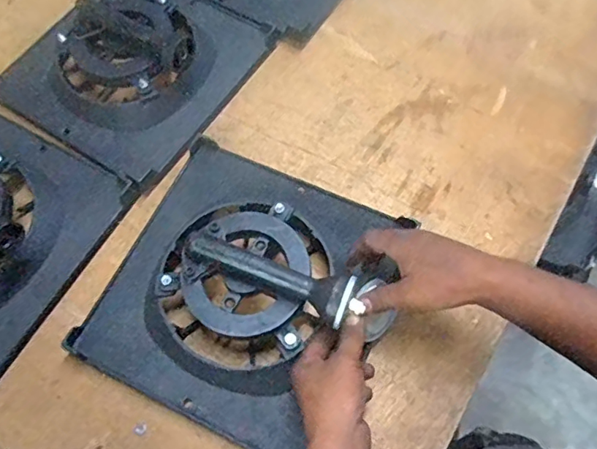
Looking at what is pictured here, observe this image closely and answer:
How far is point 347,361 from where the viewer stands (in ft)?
1.52

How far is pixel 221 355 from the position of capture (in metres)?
0.57

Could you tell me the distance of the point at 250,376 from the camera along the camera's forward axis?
0.54 metres

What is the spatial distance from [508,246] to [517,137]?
0.515ft

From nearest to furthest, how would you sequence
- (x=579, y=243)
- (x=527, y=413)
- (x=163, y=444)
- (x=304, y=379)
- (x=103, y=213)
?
1. (x=304, y=379)
2. (x=163, y=444)
3. (x=103, y=213)
4. (x=579, y=243)
5. (x=527, y=413)

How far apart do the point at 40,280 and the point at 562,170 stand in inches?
25.34

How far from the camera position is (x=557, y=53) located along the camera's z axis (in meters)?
0.72

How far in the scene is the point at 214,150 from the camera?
25.43 inches

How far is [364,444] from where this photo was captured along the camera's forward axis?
43.5 cm

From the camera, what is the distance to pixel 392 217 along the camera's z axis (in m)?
0.61

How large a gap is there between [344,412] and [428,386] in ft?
0.50

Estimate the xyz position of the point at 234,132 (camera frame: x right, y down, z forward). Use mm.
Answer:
(-86, -123, 683)

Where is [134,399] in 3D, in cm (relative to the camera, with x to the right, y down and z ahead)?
(-17.5, 18.7, 54.8)

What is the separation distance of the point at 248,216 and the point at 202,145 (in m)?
0.14

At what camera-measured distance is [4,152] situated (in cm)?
64.4

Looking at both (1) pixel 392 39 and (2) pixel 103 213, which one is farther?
(1) pixel 392 39

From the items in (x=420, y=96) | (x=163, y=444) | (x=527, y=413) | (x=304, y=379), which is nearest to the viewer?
(x=304, y=379)

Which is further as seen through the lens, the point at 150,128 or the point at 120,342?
the point at 150,128

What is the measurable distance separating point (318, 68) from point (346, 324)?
39.7cm

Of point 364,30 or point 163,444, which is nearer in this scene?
point 163,444

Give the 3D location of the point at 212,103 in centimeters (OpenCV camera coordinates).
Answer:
(-11.4, -16.0, 67.6)

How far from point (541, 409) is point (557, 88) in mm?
821

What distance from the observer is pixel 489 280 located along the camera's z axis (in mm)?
446
